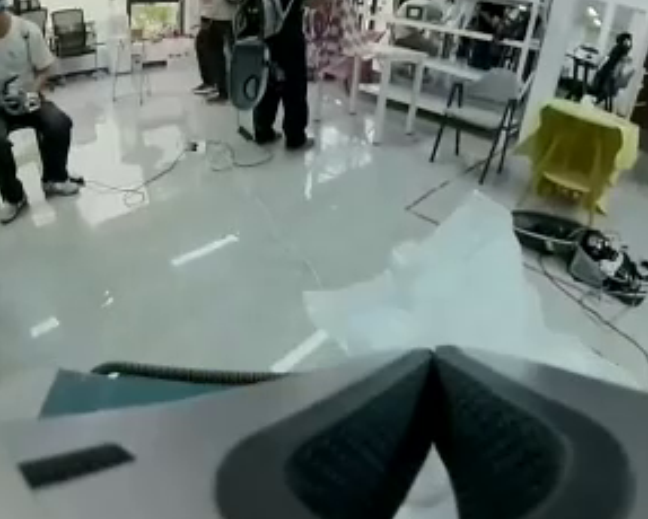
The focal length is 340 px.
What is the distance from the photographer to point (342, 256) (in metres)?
1.594

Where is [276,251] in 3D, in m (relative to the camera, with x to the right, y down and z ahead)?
(-0.215, -0.033, 1.612)

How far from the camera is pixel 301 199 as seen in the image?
1.968 metres

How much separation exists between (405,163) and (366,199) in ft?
2.078

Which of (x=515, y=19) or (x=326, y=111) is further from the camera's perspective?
(x=326, y=111)

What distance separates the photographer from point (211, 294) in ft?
4.619

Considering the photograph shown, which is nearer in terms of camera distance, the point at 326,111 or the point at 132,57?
the point at 326,111

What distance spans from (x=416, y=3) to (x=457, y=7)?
1.473 ft

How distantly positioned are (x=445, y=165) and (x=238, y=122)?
1.829 meters

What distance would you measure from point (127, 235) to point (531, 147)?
2290mm

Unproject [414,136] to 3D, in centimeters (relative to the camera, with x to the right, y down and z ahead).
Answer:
(78.0, -109.5, 285.1)

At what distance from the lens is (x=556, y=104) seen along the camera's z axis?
146.0 cm

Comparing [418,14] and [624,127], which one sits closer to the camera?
[624,127]

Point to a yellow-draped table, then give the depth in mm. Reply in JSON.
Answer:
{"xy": [579, 150], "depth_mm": 1692}

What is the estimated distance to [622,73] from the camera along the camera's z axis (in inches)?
100.11

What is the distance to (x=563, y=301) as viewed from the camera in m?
1.288

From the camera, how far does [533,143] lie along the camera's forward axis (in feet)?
5.614

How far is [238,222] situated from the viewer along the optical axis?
1.783m
